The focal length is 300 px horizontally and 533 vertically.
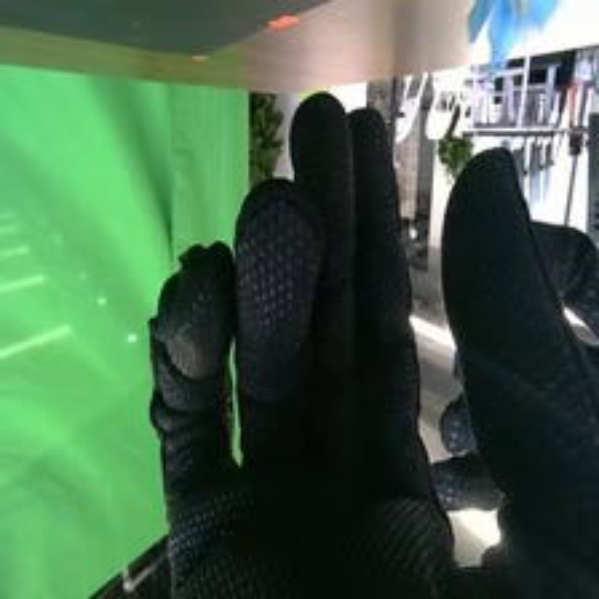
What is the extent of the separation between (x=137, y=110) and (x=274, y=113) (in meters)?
1.646

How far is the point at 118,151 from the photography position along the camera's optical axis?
103.6cm

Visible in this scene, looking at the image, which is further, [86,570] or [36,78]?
[86,570]

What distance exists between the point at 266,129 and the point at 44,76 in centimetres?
181.9

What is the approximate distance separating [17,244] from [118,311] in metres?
0.300

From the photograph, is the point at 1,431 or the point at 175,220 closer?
the point at 1,431

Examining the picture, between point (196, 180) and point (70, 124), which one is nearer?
point (70, 124)

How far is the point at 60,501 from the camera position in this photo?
3.440 feet

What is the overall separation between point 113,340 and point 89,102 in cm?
46.5

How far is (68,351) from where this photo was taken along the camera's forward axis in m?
1.009

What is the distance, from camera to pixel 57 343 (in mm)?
984

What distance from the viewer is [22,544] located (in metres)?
0.987

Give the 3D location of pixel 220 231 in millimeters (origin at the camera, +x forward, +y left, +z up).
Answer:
(1339, 363, 166)

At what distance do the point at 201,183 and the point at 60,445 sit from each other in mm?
726

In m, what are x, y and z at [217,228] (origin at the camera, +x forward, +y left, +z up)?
(1.327, 0.371, 0.171)

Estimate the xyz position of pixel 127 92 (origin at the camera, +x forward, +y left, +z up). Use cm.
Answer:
(102.9, 60.3, 39.7)

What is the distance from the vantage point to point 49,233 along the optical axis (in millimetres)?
934

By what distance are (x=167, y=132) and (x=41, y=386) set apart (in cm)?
63.4

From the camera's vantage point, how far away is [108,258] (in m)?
1.059

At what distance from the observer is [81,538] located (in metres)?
1.114

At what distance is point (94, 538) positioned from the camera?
1150 mm
